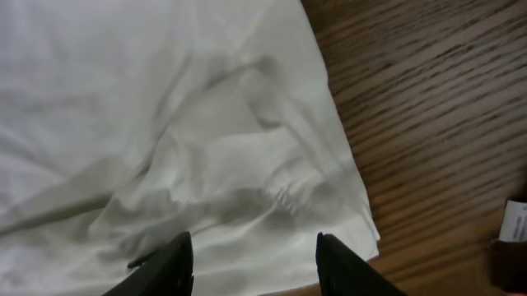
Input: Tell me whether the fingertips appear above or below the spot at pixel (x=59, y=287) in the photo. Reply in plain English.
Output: The fingertips appear above the spot at pixel (x=59, y=287) in the photo.
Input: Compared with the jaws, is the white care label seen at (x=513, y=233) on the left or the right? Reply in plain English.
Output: Relative to my fingers, the white care label seen at (x=513, y=233) is on my right.
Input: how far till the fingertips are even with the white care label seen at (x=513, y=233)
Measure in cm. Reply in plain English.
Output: The axial distance from the jaws to the white care label seen at (x=513, y=233) is 4.4 cm.
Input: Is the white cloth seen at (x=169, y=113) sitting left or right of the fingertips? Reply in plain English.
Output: Relative to my fingers, the white cloth seen at (x=169, y=113) is on my left.
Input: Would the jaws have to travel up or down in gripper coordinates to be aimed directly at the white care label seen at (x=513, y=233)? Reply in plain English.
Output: For pointing at the white care label seen at (x=513, y=233), the required vertical shift in the gripper's frame is down.
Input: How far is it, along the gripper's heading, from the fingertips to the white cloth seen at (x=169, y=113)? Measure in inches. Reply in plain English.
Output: The fingertips would draw level with the white cloth seen at (x=169, y=113) after a forward move of 0.9 in.
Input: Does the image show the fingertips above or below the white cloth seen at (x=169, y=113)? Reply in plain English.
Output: The fingertips appear below the white cloth seen at (x=169, y=113) in the image.
